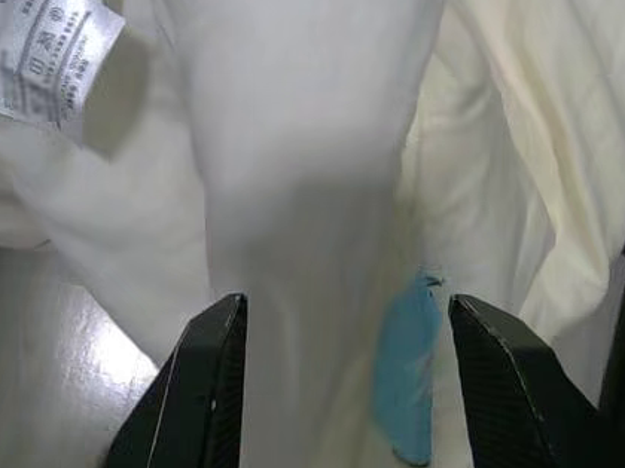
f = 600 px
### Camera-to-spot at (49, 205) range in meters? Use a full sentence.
The spot at (49, 205) has a depth from the camera of 0.235 metres.

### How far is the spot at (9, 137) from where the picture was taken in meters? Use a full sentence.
Looking through the camera, the spot at (9, 137) is about 0.211 metres away.

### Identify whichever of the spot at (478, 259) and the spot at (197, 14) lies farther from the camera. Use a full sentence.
Between the spot at (478, 259) and the spot at (197, 14), the more distant from the lens is the spot at (478, 259).

